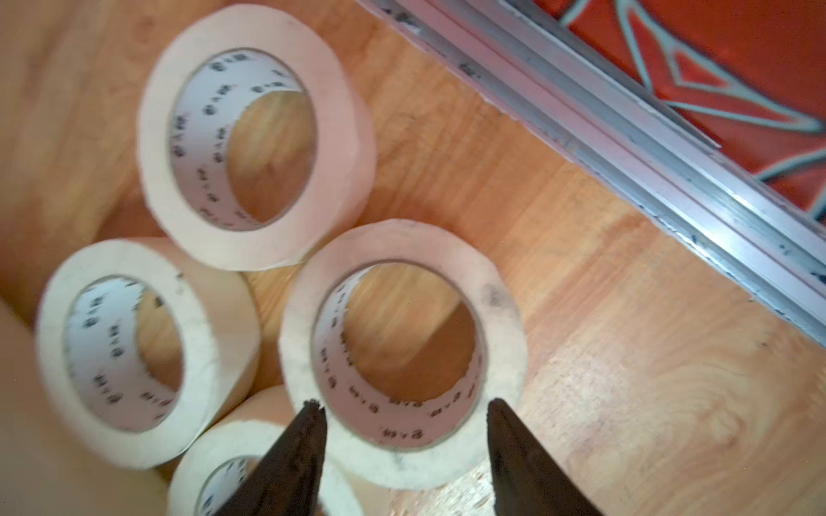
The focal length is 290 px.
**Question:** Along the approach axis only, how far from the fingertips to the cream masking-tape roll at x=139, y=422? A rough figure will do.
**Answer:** Something like 0.04 metres.

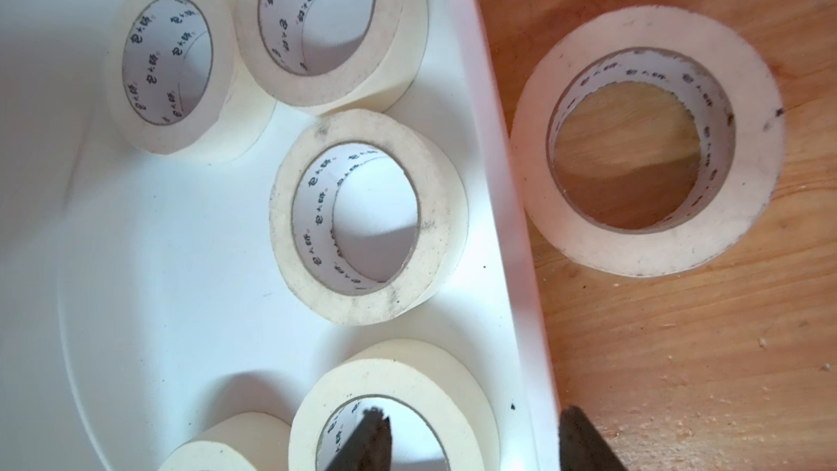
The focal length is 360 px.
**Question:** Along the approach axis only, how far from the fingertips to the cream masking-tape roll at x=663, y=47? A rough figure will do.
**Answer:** Something like 0.12 metres.

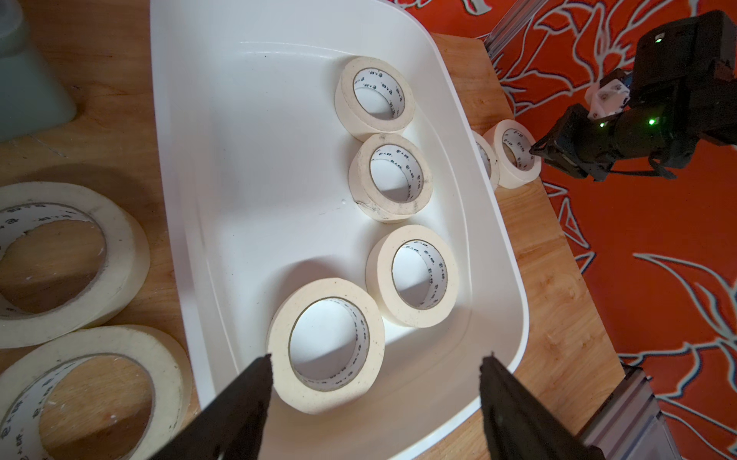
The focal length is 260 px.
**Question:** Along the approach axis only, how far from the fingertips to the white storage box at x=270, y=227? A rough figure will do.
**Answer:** Something like 0.20 metres.

